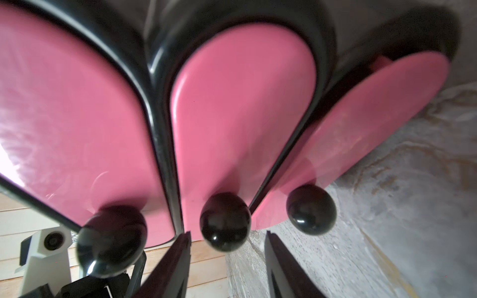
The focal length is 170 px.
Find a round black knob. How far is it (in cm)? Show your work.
Location: (226, 217)
Endpoints: (206, 202), (245, 241)
Size in the image = √((245 − 206)² + (241 − 202)²) = 55 px
Physical size ≈ 2.9 cm
Depth = focal length × physical size ÷ size in the image = 170 × 2.9 ÷ 55 = 9.0 cm
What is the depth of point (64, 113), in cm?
4.6
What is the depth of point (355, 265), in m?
0.122
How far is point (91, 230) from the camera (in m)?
0.078
